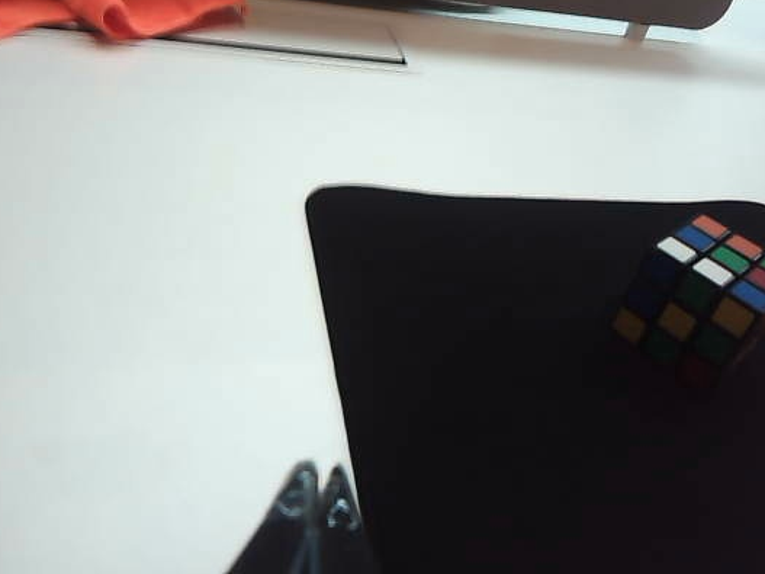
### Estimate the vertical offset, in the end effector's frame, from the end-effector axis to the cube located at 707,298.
Down by 10.3cm.

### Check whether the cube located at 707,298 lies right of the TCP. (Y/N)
Y.

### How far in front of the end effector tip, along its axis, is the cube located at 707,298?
~19.6cm.

